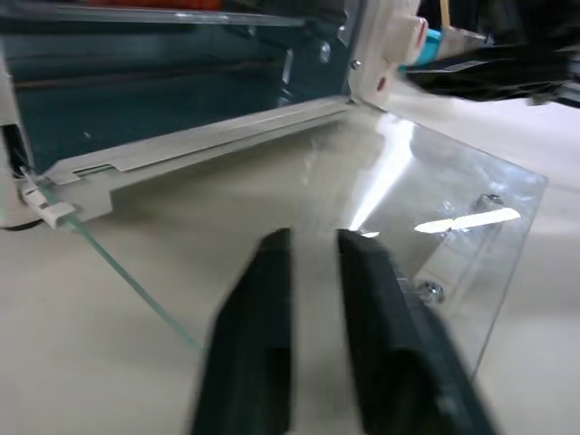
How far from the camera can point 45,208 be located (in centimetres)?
14.4

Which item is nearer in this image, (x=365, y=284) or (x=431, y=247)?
(x=365, y=284)

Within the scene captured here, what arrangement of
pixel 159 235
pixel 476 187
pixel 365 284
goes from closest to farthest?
pixel 365 284, pixel 159 235, pixel 476 187

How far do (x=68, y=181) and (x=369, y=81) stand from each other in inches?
10.32

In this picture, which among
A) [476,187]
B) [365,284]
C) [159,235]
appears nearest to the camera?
[365,284]

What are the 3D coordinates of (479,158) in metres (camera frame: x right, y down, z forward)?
(0.168, -0.054, 0.314)

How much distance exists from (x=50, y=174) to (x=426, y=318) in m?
0.150

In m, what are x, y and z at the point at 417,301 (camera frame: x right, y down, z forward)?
(0.024, 0.015, 0.066)

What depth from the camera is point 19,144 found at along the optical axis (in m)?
0.136

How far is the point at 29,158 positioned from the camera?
0.140 m

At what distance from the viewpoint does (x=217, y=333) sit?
66 mm

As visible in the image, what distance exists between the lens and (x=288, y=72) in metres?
0.323

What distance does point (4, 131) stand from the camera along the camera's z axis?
5.22 inches

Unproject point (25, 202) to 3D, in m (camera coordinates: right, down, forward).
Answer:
(-0.111, -0.007, 0.148)

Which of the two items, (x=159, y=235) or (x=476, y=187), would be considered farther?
(x=476, y=187)

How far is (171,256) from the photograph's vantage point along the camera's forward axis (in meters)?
0.166

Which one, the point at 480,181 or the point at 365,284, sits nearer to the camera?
the point at 365,284

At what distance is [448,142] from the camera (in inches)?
13.02

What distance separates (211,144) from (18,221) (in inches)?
3.66

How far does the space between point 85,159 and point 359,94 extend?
0.802ft

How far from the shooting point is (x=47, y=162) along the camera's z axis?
5.83 inches

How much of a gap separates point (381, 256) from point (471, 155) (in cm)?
28.4

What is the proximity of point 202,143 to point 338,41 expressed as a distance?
190mm
